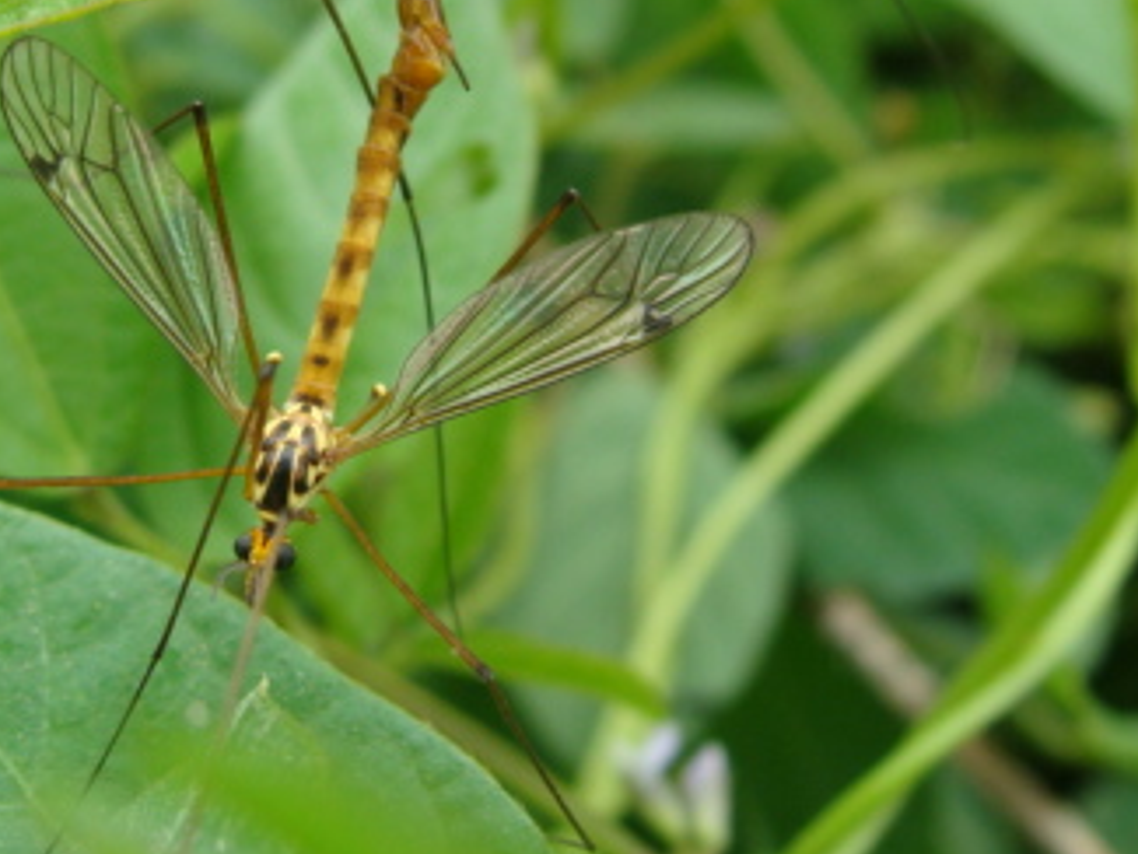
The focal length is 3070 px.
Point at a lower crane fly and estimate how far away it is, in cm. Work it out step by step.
Location: (306, 432)
Edges: (12, 138), (677, 327)
Size in pixels = √((677 − 12)² + (327 − 138)²) = 691 px
Actual size ≈ 2.1 cm
Distance from the camera = focal length × actual size ÷ size in pixels = 3070 × 2.1 ÷ 691 = 9.3 cm
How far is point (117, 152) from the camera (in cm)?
9.3
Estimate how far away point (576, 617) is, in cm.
12.1
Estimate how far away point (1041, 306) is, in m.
0.145
